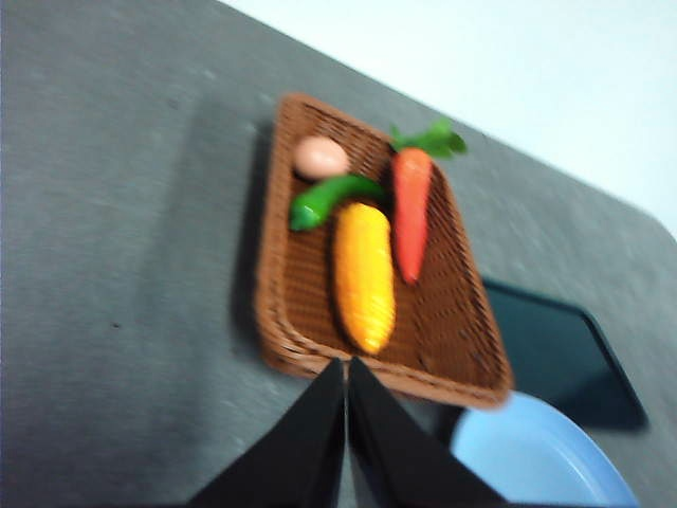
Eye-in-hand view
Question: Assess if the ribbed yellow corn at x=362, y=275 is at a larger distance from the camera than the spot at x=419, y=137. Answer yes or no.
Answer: no

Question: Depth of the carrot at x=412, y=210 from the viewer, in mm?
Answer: approximately 460 millimeters

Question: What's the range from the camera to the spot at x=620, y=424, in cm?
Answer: approximately 49.4 centimeters

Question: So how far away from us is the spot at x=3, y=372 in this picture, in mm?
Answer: approximately 247 millimeters

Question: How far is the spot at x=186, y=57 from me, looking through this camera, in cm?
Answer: approximately 52.7 centimeters

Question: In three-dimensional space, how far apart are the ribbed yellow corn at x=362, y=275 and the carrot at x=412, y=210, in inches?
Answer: approximately 5.1 inches

